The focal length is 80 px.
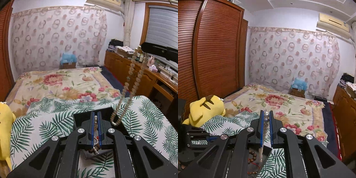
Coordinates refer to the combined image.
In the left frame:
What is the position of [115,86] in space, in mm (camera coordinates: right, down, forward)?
(329, -34, 1025)

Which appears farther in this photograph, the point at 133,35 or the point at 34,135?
the point at 133,35

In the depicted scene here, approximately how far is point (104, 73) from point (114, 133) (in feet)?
4.21

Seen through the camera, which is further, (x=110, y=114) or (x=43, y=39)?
(x=43, y=39)

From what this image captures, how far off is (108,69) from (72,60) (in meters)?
0.94

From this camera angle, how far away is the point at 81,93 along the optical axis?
844 mm

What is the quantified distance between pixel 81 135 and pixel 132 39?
2.27 metres

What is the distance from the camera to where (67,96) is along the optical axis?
0.77m

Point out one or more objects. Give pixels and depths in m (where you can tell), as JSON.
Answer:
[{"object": "wooden cabinet", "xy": [148, 77], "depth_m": 1.108}, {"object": "palm-leaf cloth", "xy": [144, 118], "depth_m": 0.294}, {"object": "floral blanket", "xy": [63, 83], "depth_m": 0.976}, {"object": "pearl necklace", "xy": [132, 71]}, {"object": "dark jewellery tray", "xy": [79, 117], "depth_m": 0.238}]

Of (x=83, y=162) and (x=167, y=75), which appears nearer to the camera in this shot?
(x=83, y=162)

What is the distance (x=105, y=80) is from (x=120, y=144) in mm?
1109

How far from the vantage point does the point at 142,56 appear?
143.0 centimetres

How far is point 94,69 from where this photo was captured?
137.1 centimetres

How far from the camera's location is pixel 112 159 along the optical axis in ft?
0.55

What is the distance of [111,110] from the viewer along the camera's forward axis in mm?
258

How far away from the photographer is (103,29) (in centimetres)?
168.9

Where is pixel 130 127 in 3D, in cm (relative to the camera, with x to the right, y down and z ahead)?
(14.9, 14.1, 25.8)

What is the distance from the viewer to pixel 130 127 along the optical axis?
0.852 ft
